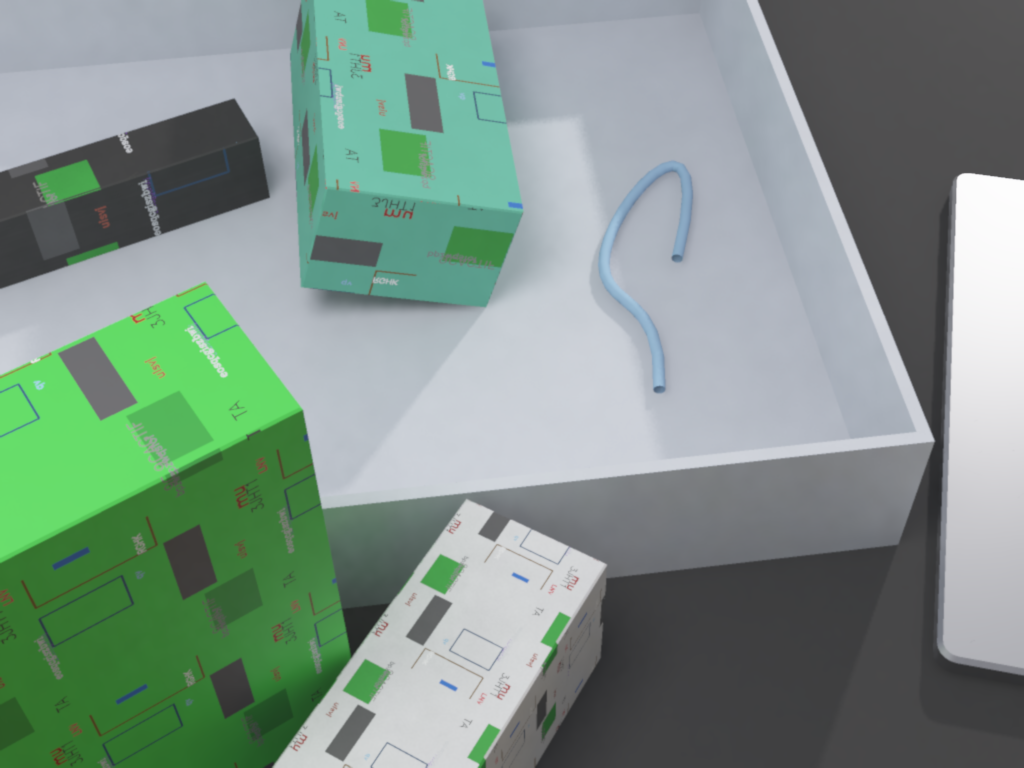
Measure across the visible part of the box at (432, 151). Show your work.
Real size ≈ 11.3 cm
Endpoints: (295, 157), (510, 148)
Size in the image = √((510 - 295)² + (157 - 148)²) = 215 px
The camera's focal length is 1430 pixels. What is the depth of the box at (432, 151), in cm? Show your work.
Distance = focal length × real size / size in the image = 1430 × 11.3 / 215 = 75.2 cm
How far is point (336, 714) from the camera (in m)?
0.506
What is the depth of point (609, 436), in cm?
67.4
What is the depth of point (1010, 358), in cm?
69.1
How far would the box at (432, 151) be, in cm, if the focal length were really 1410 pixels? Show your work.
Distance = focal length × real size / size in the image = 1410 × 11.3 / 215 = 74.1 cm
